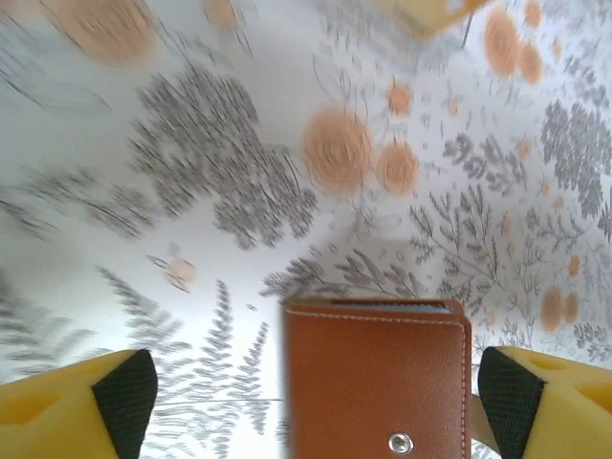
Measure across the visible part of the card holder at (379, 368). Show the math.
True span ≈ 7.5 cm
Edges: (287, 378), (470, 378)
Apparent span = 470 - 287 = 183 px
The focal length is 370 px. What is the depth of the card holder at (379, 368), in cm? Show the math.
Depth = focal length · true span / apparent span = 370 · 7.5 / 183 = 15.2 cm
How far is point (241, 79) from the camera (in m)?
0.152
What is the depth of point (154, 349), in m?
0.136
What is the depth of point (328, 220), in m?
0.180
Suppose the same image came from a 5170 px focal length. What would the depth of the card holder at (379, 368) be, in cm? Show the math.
Depth = focal length · true span / apparent span = 5170 · 7.5 / 183 = 211.9 cm
